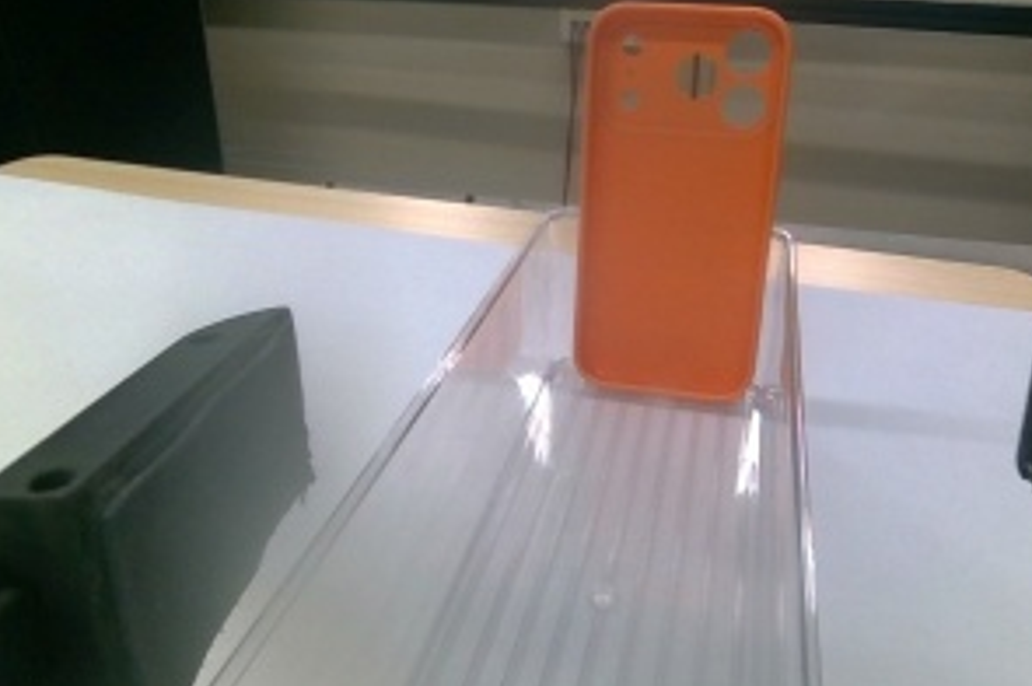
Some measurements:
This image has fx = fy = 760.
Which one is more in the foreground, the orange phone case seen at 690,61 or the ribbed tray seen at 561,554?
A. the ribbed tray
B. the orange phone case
A.
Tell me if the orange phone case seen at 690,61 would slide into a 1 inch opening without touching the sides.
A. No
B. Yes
A.
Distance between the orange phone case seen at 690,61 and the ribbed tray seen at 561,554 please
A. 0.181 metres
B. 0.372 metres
A.
